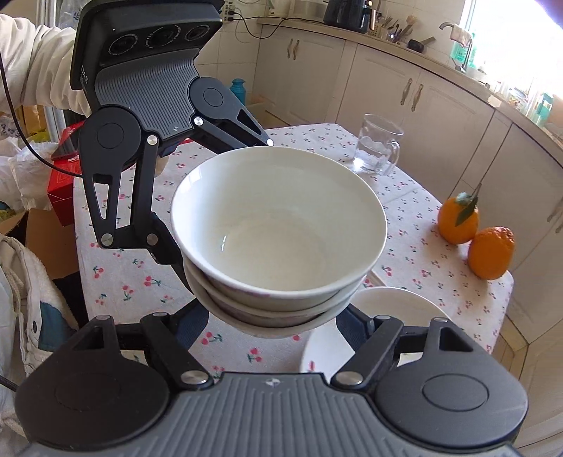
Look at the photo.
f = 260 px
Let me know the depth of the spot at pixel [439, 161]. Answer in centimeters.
95.3 cm.

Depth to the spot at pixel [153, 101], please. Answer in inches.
5.6 in.

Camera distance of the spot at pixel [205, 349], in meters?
0.210 m.

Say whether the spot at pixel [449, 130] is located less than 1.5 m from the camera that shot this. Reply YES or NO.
YES.

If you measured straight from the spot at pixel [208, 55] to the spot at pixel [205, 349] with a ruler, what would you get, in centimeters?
184.6 cm.

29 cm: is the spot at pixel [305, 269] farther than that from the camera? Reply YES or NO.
NO.

